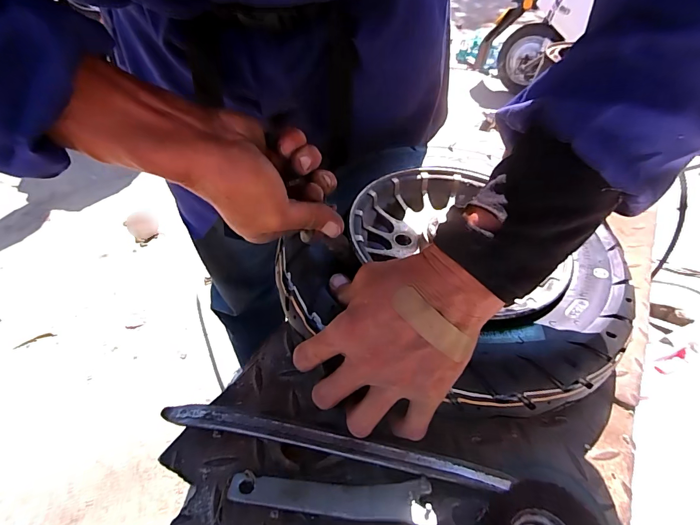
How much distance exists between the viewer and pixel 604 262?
1.192ft

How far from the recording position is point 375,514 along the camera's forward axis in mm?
264

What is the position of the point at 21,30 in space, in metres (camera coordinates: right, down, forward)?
(-0.166, -0.117, 0.193)

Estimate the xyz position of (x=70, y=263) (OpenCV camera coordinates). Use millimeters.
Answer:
(-1018, 3, 1393)

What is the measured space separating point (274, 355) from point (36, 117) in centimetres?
24.2

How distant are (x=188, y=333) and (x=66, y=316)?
1.356 ft

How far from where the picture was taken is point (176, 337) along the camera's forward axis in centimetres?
117.5

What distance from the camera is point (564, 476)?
0.303m

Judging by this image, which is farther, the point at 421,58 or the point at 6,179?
the point at 6,179

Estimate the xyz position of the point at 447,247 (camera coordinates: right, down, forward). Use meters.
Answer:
(0.066, -0.010, 0.258)

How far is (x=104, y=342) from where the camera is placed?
45.03 inches

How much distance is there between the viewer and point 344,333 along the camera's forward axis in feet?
0.876

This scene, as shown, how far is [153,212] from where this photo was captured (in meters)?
1.530

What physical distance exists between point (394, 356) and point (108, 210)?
1.675m

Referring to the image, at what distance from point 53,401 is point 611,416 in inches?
48.80

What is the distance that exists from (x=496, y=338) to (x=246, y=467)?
0.217 m

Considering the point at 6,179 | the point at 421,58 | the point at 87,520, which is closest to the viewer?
the point at 421,58

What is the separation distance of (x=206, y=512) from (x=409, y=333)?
0.187 meters

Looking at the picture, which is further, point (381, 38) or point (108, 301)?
point (108, 301)

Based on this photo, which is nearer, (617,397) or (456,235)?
(456,235)

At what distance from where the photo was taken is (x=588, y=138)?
19.9 centimetres

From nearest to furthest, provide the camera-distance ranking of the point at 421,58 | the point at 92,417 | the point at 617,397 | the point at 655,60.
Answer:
the point at 655,60 → the point at 617,397 → the point at 421,58 → the point at 92,417

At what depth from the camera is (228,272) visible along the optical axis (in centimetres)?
73.2
